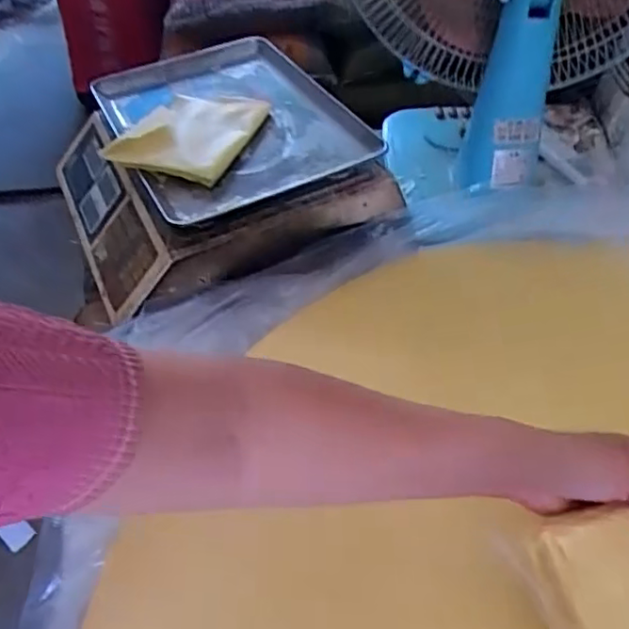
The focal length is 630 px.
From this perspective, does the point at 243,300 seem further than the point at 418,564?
Yes

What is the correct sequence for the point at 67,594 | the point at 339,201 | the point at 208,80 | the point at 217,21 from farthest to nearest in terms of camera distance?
the point at 217,21, the point at 208,80, the point at 339,201, the point at 67,594

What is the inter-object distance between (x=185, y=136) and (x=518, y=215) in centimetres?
37.4

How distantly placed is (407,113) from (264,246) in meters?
0.34

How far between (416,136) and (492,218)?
0.19 meters

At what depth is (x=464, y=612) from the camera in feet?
1.34

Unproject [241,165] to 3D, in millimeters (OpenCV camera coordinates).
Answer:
(-78, -159, 664)

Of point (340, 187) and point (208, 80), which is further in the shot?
point (208, 80)

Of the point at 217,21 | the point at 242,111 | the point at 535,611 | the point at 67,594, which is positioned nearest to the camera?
the point at 535,611

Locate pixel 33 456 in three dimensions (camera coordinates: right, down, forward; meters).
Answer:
(-0.109, 0.055, 0.243)

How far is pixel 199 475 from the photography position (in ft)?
1.09

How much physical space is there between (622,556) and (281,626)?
23.0 cm

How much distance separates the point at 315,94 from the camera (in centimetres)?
75.4

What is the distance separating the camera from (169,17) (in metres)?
1.65

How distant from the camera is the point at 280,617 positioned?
43.6 centimetres

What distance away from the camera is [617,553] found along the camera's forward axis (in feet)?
1.29

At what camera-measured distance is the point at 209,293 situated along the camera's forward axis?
0.61 m

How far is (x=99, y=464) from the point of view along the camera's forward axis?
0.27 metres

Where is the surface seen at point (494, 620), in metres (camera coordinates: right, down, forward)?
(0.115, 0.196, 0.400)

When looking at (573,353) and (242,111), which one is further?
(242,111)

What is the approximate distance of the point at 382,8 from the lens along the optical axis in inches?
28.61

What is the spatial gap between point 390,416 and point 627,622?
19.0cm

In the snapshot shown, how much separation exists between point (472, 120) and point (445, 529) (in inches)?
20.45
